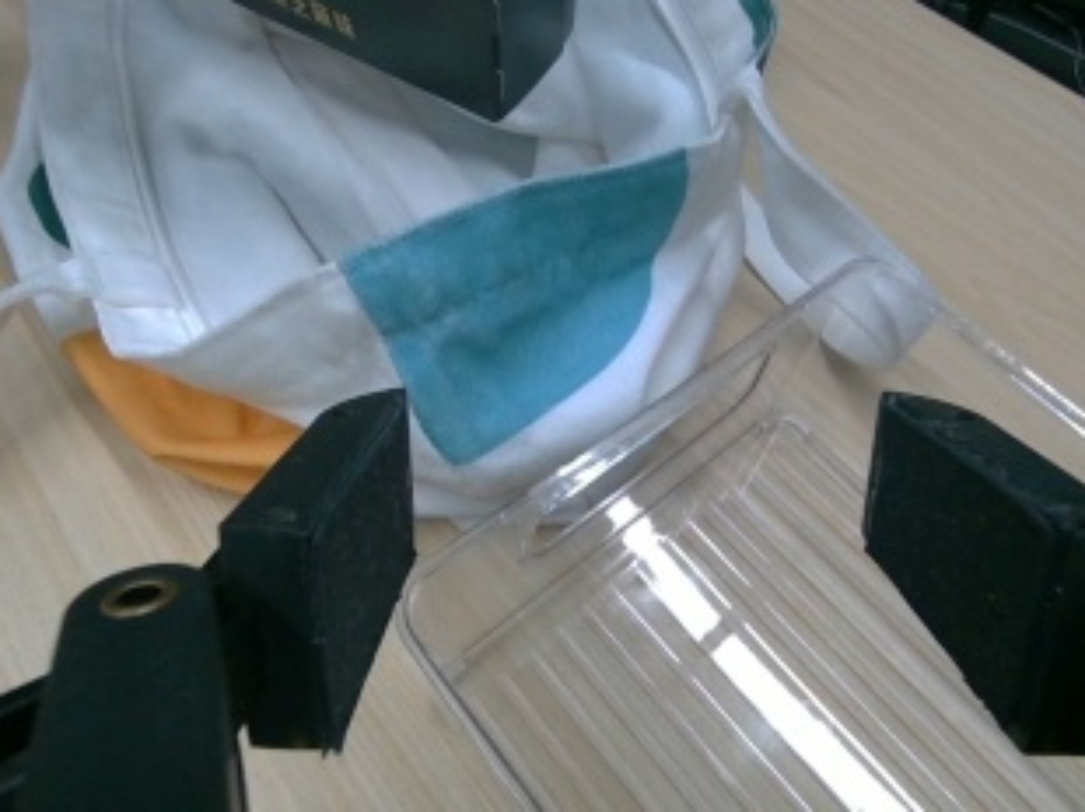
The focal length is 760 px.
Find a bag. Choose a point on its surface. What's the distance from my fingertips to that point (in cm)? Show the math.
Where the fingertips would meet: pixel (632, 449), depth: about 11.2 cm
Bag: pixel (302, 243), depth: about 27.0 cm
Forward = object depth - fingertip depth = 27.0 - 11.2 = 15.8 cm
Right of the fingertips: about -10.5 cm
Down from the fingertips: about -6.2 cm
Straight-line distance = sqrt(forward^2 + right^2 + down^2) = sqrt(15.8^2 + (-10.5)^2 + (-6.2)^2) = 20.0 cm
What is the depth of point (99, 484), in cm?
23.3
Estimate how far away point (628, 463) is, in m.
0.24
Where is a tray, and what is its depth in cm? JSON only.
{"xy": [680, 656], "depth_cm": 21.9}
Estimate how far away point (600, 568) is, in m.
0.23
